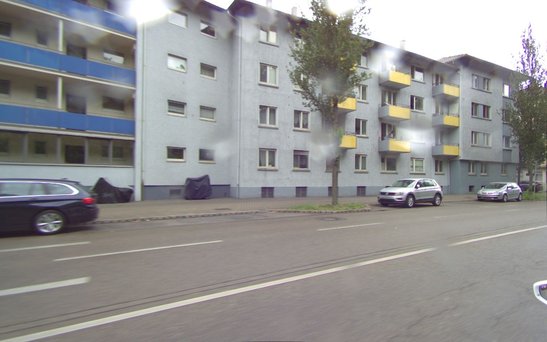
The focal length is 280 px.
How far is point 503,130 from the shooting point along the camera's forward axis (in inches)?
1196

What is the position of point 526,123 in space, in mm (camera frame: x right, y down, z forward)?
(21650, -4069, 24155)

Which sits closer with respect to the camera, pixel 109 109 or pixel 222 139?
pixel 109 109

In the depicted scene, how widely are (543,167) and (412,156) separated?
92.7 feet

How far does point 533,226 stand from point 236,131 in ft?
48.7

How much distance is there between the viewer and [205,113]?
18.2 metres

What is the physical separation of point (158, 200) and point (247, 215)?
6.38m

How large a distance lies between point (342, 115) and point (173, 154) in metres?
12.8

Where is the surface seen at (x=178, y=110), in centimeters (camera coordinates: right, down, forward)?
(-596, -367, 1718)

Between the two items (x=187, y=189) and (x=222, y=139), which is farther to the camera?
(x=222, y=139)

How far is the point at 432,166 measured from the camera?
26.7 m

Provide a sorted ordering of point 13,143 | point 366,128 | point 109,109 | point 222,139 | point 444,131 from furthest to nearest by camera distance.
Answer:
point 444,131 > point 366,128 > point 222,139 > point 109,109 > point 13,143

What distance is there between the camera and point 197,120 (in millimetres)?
17654

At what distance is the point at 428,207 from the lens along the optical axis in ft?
46.9

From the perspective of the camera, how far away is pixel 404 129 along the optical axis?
81.9 ft

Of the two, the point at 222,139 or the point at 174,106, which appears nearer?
the point at 174,106

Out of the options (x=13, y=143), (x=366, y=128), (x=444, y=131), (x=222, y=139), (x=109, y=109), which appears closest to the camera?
(x=13, y=143)

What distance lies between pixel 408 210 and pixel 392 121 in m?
13.5

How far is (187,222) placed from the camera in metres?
9.25

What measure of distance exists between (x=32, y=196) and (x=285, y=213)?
26.9ft

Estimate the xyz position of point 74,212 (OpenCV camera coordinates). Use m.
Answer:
(-5.56, 1.03, 7.75)

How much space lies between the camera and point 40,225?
7368 mm

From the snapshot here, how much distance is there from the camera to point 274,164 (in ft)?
62.5
